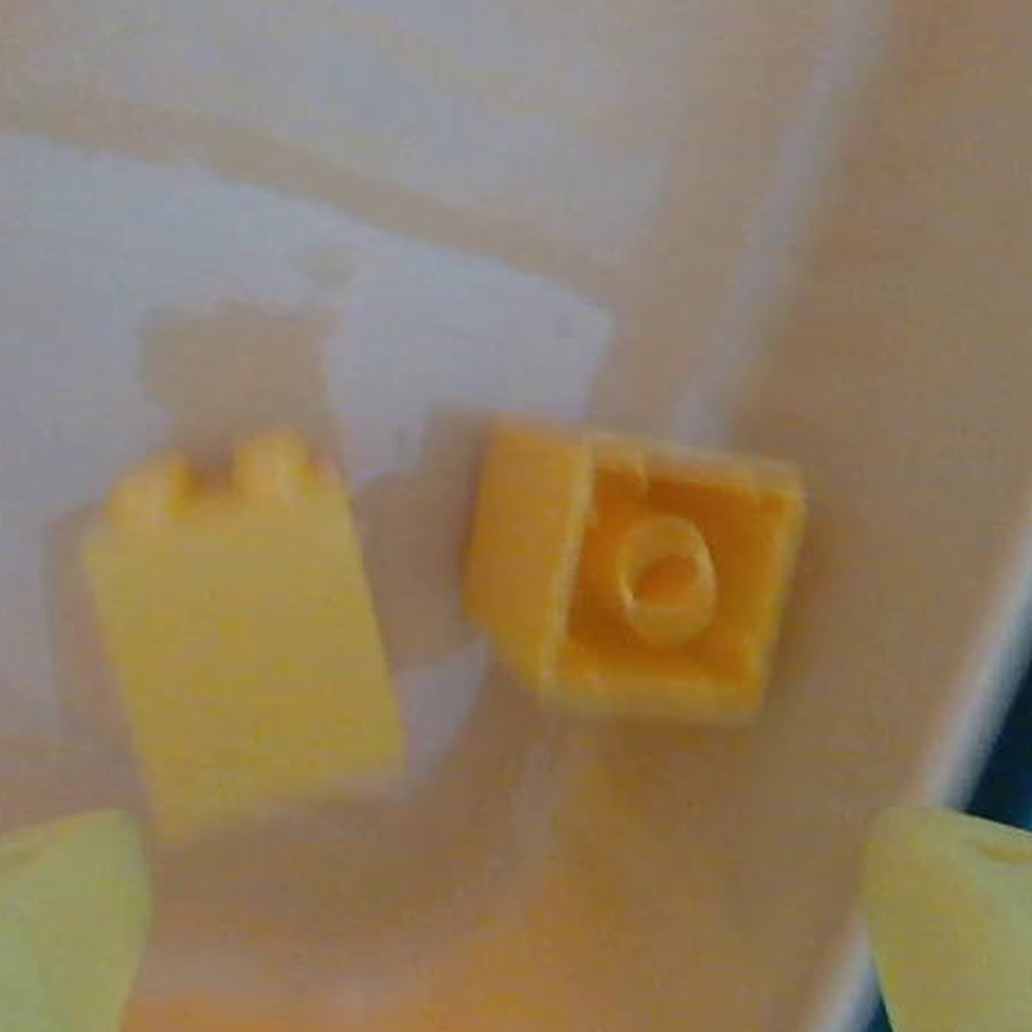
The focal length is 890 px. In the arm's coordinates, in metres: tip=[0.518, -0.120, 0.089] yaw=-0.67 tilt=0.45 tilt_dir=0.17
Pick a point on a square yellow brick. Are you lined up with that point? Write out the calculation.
Square yellow brick: pixel (629, 562)
Spot straight below the gripper: (391, 693)
Offset right in the image ≈ 0.025 m
Offset up in the image ≈ 0.026 m
Image right, in the arm's axes = (cos(yaw), sin(yaw)) = (cos(-0.67), sin(-0.67)) = (0.784, -0.621)
Image up, in the arm's axes = (-sin(yaw), cos(yaw)) = (0.621, 0.784)
Move = offset right · image right + offset up · image up = 0.025 · (0.784, -0.621) + 0.026 · (0.621, 0.784) = (0.036, 0.005) m
Goal = tip + move = (0.518, -0.120) + (0.036, 0.005) = (0.554, -0.115) m
Length of the move = √(0.036² + 0.005²) = 0.036 m
Lined up (within 0.02 m)? 0.036 ≥ 0.02, so no
